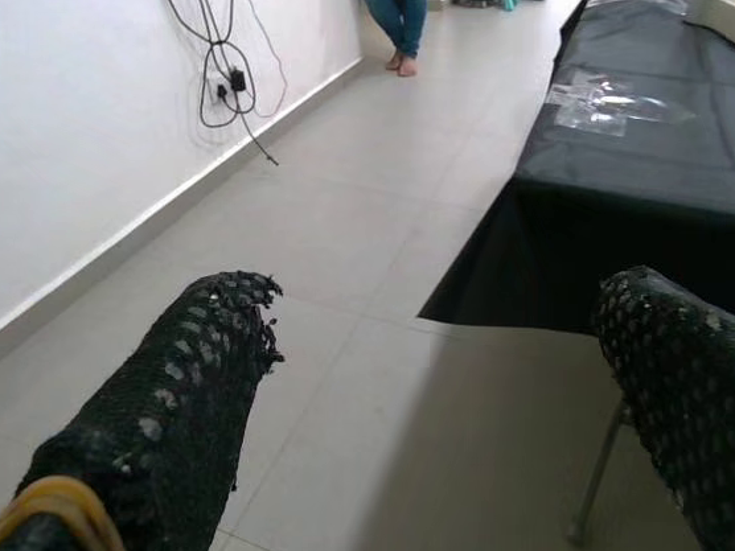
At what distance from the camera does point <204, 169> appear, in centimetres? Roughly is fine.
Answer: 178 cm or so.
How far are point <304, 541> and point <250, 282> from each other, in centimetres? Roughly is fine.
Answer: About 96 cm apart.
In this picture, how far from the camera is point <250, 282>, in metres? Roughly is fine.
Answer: Point <250, 282> sits about 0.10 m away.
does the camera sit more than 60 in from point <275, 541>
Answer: No
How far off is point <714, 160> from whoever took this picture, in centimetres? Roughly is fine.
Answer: Estimated at 39 cm.
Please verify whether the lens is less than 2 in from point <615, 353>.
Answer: No
